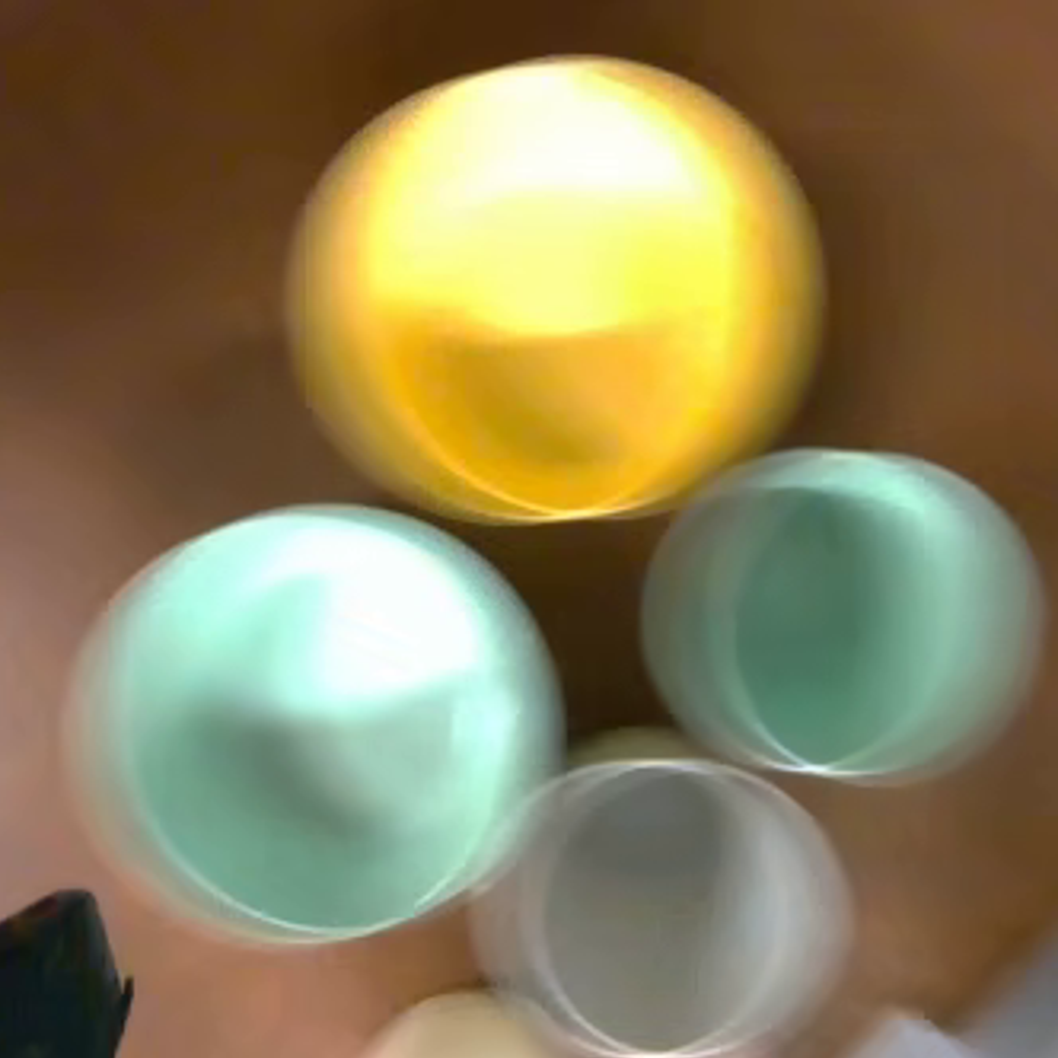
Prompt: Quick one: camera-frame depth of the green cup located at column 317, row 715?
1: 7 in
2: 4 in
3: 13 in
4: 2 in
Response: 3

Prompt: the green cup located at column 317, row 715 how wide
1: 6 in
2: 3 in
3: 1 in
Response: 1

